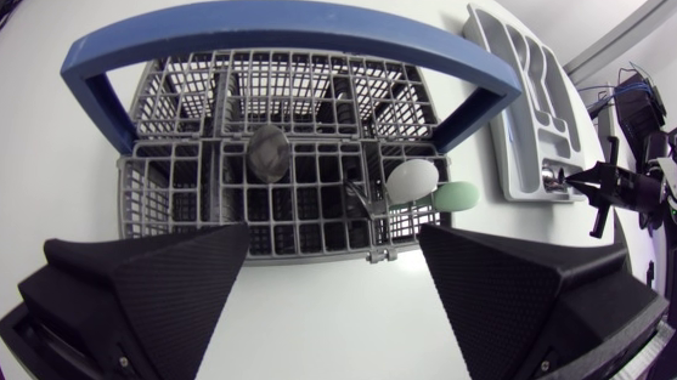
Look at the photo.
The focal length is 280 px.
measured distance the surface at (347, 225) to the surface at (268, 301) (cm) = 14.5
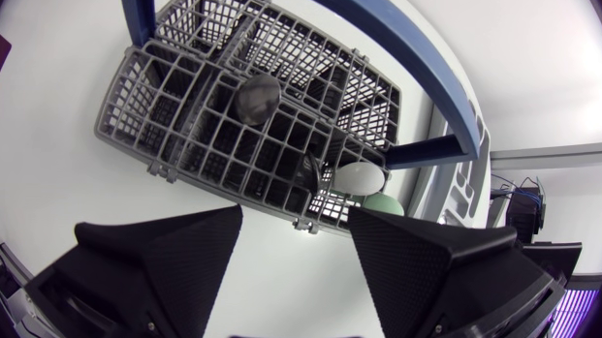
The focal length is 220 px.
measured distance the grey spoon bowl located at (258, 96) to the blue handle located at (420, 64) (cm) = 8.9
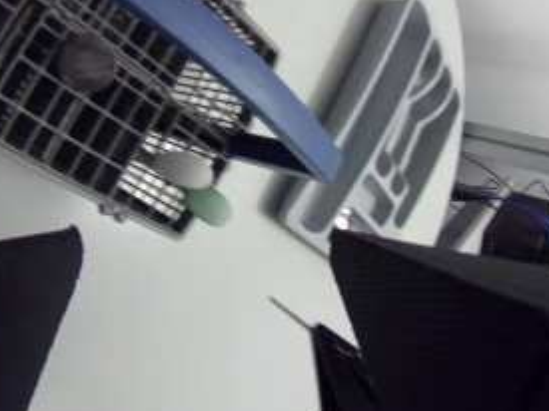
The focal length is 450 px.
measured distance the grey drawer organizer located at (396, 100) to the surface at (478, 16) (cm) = 46.1
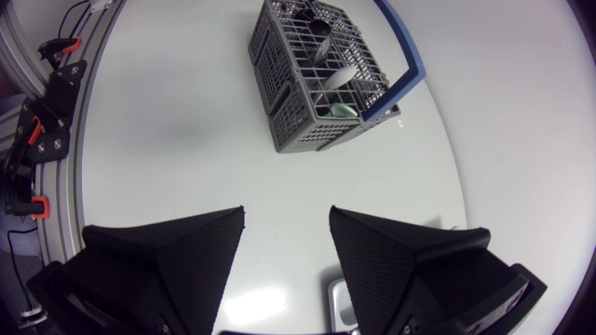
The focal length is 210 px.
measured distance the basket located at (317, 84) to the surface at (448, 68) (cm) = 60.1
